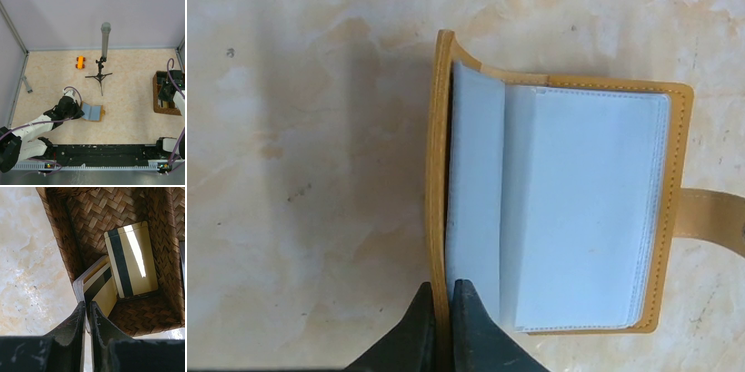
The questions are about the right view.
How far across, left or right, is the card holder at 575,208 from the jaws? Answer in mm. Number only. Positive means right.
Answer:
+47
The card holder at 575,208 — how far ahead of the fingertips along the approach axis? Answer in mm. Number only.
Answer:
40
